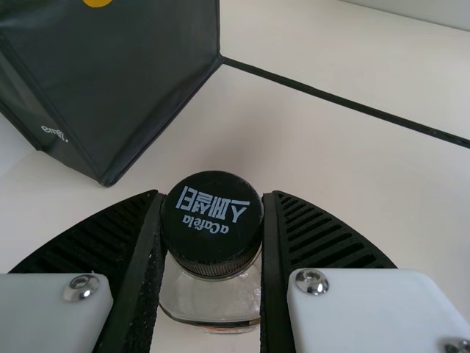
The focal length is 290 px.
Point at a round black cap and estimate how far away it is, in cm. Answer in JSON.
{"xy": [213, 212], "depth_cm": 11.0}
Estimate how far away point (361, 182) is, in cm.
35.8
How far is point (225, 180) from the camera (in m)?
0.119
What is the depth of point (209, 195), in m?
0.115
